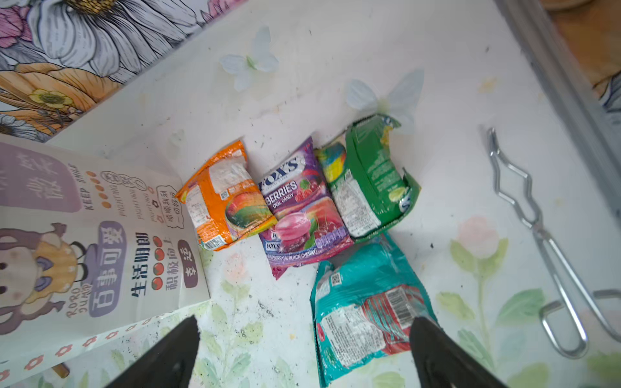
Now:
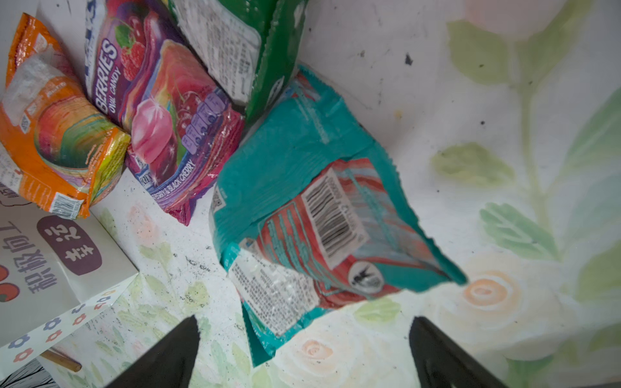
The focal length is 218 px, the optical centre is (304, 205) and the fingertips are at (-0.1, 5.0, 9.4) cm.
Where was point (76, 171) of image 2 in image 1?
[236, 227]
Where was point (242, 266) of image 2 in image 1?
[334, 318]
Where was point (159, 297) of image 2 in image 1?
[215, 325]
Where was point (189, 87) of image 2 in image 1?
[332, 220]
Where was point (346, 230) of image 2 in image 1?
[409, 315]
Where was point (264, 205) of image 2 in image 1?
[364, 291]
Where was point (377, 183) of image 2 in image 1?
[421, 300]
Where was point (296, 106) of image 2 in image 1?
[382, 249]
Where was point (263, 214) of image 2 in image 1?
[364, 295]
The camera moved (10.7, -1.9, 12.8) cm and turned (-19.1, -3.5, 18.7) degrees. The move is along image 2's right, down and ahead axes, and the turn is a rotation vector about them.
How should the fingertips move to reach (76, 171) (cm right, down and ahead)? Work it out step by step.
Match in image 1: (236, 227)
Lens distortion: small
Corrected for the turn = (236, 227) rotated by (19.1, 3.5, -18.7) degrees = (249, 174)
Parallax in x = 249 - 76 = 173 px
Pixels from centre = 249 - 304 = -55 px
Depth = (focal length × move right - pixels from centre × move ahead) / parallax = (218 × 10.7 - (-55) × 12.8) / 173 = (2332.6 - (-704)) / 173 = 3036.6 / 173 = 17.6 cm
Right of the camera ≈ -18.5 cm
Down from the camera ≈ -2.6 cm
From the fingertips = (right, down, depth) - fingertips = (-18.5, -2.6, 17.6) - (-0.1, 5.0, 9.4) = (-18.4, -7.6, 8.2) cm
Would closing now pinch that exact spot? no
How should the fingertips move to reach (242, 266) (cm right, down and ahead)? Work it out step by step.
Match in image 1: (334, 318)
Lens distortion: small
Corrected for the turn = (334, 318) rotated by (19.1, 3.5, -18.7) degrees = (365, 223)
Parallax in x = 365 - 242 = 123 px
Pixels from centre = 365 - 304 = 61 px
Depth = (focal length × move right - pixels from centre × move ahead) / parallax = (218 × 10.7 - 61 × 12.8) / 123 = (2332.6 - 780.8) / 123 = 1551.8 / 123 = 12.6 cm
Right of the camera ≈ -3.6 cm
Down from the camera ≈ 3.3 cm
From the fingertips = (right, down, depth) - fingertips = (-3.6, 3.3, 12.6) - (-0.1, 5.0, 9.4) = (-3.5, -1.7, 3.2) cm
Would closing now pinch that exact spot? no
